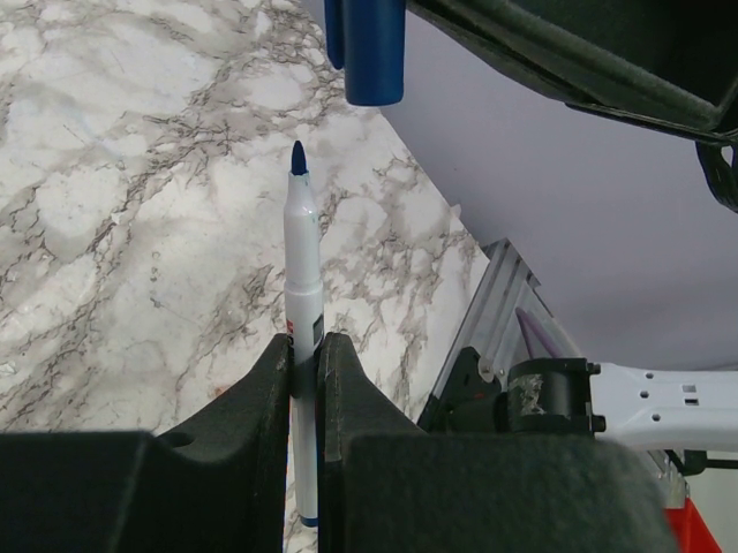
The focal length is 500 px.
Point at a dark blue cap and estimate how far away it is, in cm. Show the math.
Pixel: (374, 53)
Edges: (328, 53), (404, 53)
Size in pixels = 404 - 328 = 76 px
Real size ≈ 1.4 cm
Distance from the camera = focal length × real size / size in pixels = 500 × 1.4 / 76 = 9.2 cm
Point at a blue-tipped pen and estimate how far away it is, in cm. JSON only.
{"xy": [302, 264], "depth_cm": 12.1}
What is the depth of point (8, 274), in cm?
29.5
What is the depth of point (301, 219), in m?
0.117
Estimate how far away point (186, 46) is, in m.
0.445
